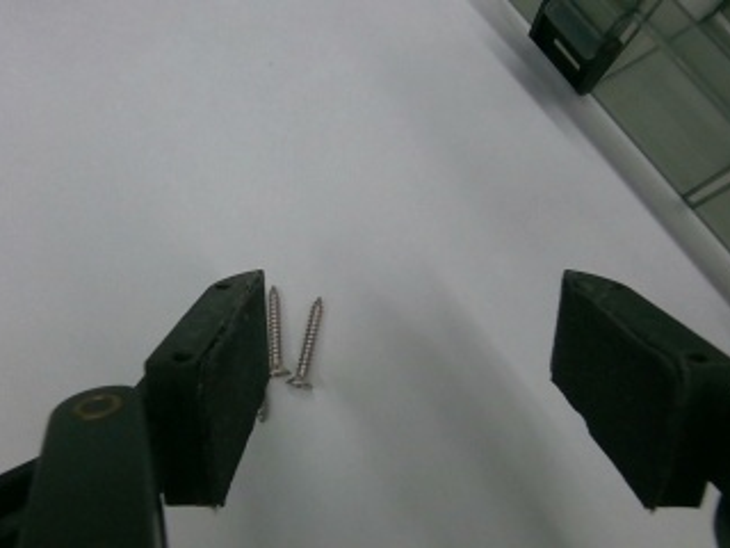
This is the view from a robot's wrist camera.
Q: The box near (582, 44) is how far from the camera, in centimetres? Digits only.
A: 13.8
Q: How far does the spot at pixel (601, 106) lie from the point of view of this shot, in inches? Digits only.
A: 6.2
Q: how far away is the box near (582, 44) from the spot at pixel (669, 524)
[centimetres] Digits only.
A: 12.9
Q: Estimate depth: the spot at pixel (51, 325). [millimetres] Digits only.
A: 129
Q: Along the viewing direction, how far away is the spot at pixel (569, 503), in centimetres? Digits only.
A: 12.5
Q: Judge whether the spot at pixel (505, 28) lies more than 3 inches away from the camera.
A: yes
